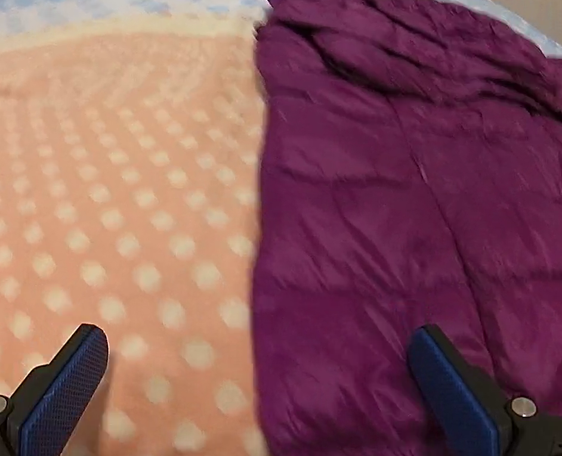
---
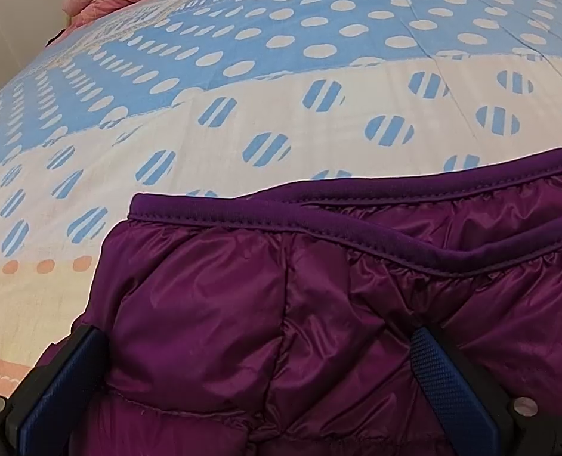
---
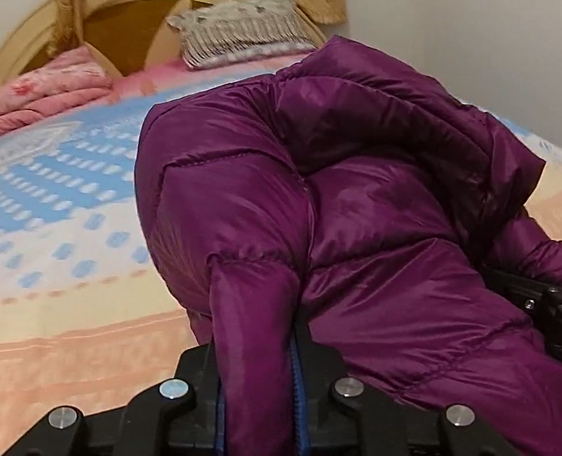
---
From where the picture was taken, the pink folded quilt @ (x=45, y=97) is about 41.3 inches away.
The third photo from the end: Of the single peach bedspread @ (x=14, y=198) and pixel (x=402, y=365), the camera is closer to pixel (x=402, y=365).
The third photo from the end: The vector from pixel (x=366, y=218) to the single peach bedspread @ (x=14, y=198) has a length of 6.6 inches.
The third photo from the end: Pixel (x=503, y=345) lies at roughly 4.3 inches from the camera.
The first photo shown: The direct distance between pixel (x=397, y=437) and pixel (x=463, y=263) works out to 2.9 inches.
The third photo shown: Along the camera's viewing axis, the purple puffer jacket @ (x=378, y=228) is 5.2 inches out.
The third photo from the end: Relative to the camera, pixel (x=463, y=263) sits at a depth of 5.2 inches.
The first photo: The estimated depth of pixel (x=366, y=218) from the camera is 5.6 inches.
